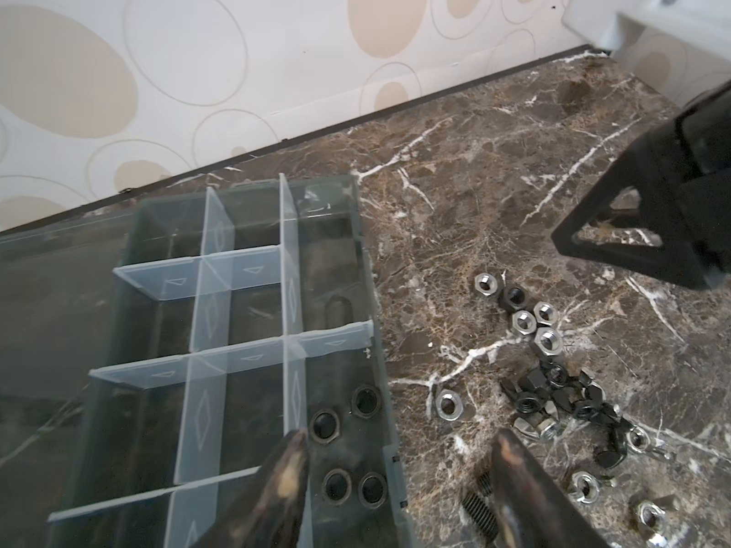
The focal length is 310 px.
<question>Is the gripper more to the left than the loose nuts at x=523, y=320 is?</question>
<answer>yep</answer>
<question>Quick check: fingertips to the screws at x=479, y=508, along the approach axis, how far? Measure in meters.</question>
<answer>about 0.062 m</answer>
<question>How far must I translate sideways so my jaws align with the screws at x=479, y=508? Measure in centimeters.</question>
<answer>right 5.7 cm</answer>
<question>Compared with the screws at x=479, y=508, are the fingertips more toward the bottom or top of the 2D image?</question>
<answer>top</answer>
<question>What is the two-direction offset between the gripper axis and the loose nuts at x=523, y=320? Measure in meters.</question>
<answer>right 0.116 m / down 0.079 m</answer>
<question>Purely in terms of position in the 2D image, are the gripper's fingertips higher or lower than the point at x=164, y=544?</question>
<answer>higher</answer>
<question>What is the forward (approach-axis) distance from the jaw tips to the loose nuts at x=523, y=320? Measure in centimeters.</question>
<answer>about 17.4 cm</answer>
